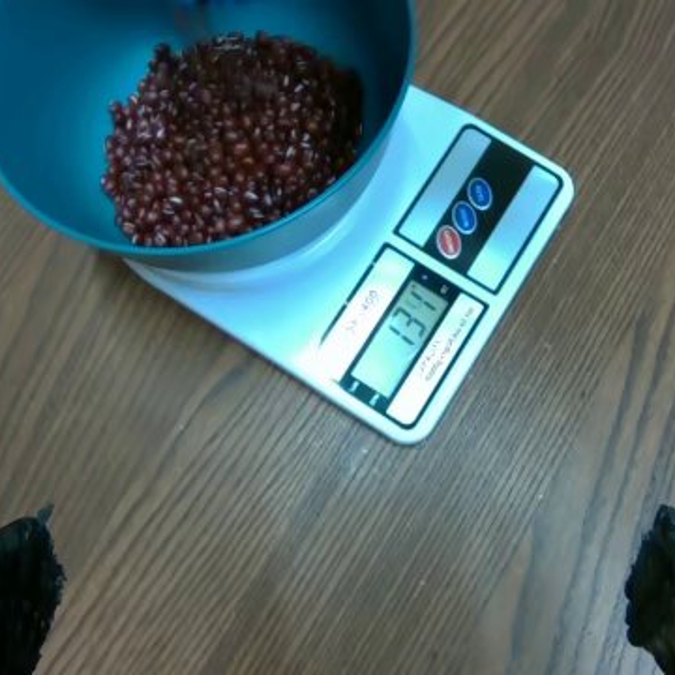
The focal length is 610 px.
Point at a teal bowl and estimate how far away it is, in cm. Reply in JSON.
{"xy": [64, 49], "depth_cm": 26.2}
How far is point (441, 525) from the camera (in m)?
0.268
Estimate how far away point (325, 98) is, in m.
0.266
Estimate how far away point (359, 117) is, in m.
0.269
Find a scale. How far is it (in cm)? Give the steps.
Location: (368, 312)
Edge pixels: (272, 360), (436, 98)
Size in pixels = √((436 - 272)² + (360 - 98)²) = 309 px
Real size ≈ 15.1 cm
Distance from the camera = focal length · real size / size in pixels = 610 · 15.1 / 309 = 29.8 cm
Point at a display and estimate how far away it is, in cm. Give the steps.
Location: (415, 315)
Edge pixels: (368, 385), (430, 291)
Size in pixels = √((430 - 368)² + (385 - 291)²) = 113 px
Real size ≈ 5.1 cm
Distance from the camera = focal length · real size / size in pixels = 610 · 5.1 / 113 = 27.5 cm
